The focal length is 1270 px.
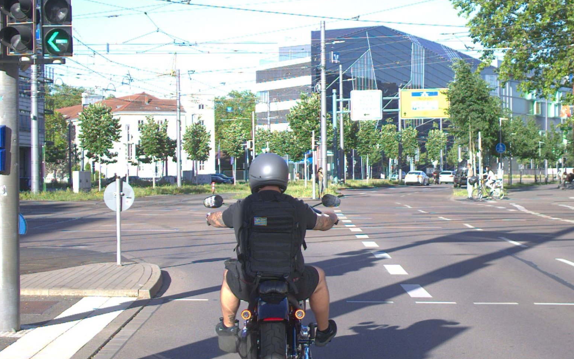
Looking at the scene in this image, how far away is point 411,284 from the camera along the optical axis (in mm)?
16443

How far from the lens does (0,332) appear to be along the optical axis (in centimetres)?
1123

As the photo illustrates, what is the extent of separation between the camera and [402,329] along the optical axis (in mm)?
11975

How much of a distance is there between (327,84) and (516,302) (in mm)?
57509

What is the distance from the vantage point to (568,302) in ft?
47.6

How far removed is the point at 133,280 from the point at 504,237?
12.9m

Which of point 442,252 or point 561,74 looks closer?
point 442,252

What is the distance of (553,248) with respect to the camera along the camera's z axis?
22.9m

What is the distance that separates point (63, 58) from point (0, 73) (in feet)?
2.02

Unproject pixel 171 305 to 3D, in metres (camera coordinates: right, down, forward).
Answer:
(-1.25, 1.35, 13.71)

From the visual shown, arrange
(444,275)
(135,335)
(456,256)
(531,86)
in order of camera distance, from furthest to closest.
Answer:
(531,86)
(456,256)
(444,275)
(135,335)

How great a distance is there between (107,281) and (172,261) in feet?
15.5

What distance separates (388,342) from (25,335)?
317cm

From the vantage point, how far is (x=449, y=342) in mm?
11107

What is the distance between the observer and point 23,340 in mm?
10863

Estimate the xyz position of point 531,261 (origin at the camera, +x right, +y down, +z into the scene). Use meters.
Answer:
(3.88, 1.28, 20.09)

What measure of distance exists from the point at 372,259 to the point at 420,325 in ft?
27.1

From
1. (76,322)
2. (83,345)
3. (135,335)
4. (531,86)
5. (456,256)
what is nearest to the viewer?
(83,345)

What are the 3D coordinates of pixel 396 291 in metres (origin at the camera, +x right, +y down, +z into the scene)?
(1.34, 1.36, 15.48)

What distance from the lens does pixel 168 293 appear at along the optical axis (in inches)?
588

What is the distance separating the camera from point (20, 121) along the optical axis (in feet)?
37.1

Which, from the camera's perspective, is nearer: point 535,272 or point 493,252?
point 535,272

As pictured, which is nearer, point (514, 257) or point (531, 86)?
point (514, 257)
